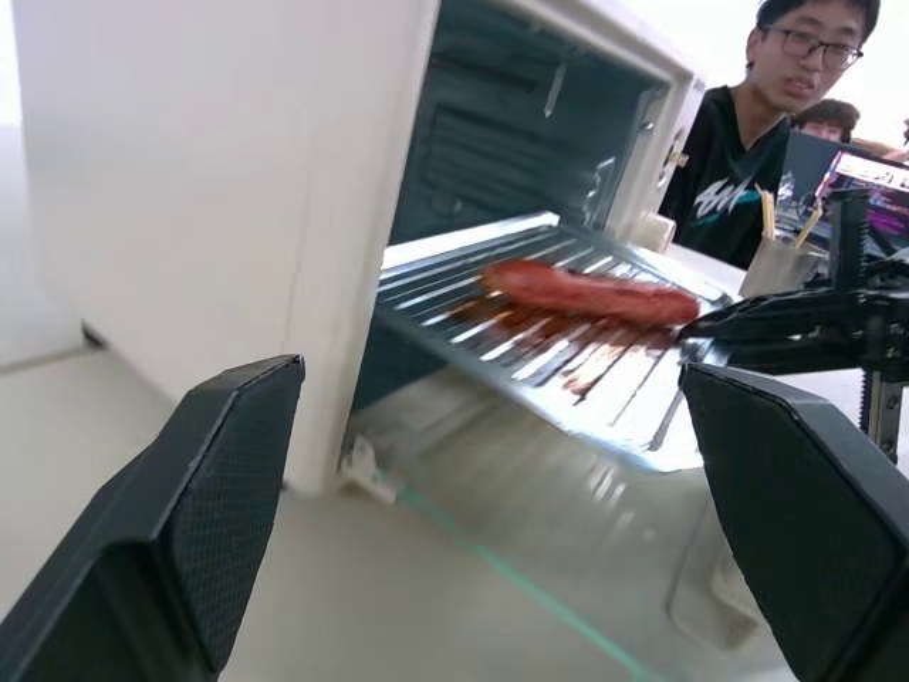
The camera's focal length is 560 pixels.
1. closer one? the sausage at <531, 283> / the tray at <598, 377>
The tray.
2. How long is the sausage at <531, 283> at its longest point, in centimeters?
11.6 centimeters.
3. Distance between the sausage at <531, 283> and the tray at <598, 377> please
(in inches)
2.6 inches.
